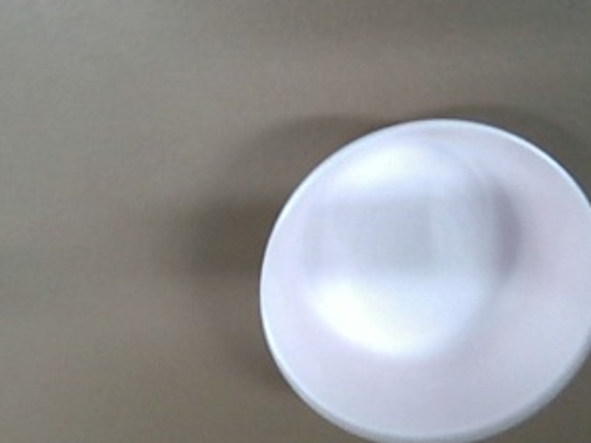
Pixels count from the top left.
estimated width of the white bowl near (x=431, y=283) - 12.1 cm
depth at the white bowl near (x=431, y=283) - 31.9 cm
